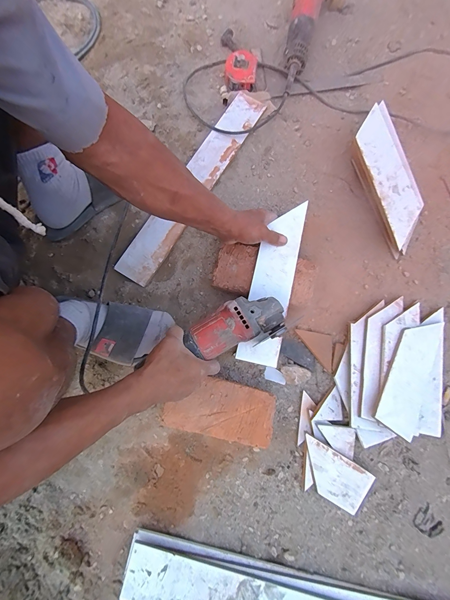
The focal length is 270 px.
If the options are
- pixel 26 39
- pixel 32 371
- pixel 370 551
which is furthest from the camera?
pixel 370 551

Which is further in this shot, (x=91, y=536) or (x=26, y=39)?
(x=91, y=536)

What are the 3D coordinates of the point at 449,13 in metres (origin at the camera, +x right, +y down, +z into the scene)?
(0.575, -0.734, 0.698)

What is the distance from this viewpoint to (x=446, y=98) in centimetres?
64.2

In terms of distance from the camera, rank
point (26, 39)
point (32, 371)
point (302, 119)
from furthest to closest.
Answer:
point (302, 119) > point (26, 39) > point (32, 371)

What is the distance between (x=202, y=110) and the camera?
642 millimetres

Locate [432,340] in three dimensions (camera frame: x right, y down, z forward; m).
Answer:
(0.385, 0.075, 0.507)

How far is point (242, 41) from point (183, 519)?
3.445ft

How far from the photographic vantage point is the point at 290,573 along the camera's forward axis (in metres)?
0.420

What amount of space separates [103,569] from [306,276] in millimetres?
597

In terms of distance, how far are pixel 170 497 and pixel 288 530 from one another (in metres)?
0.202

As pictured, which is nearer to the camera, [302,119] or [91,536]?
[91,536]

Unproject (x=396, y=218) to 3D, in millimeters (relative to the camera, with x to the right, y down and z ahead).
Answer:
(327, -156, 519)

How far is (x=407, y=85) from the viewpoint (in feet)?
2.140

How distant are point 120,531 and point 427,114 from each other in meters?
1.057

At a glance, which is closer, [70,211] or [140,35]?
[70,211]

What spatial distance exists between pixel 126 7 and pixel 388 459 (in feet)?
3.844

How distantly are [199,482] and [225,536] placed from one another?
87 millimetres

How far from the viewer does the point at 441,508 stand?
0.457 metres

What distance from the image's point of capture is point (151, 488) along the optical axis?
47.5 centimetres

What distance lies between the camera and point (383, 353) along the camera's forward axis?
482 millimetres

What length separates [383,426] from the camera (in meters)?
0.450

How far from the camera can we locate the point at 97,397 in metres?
0.314
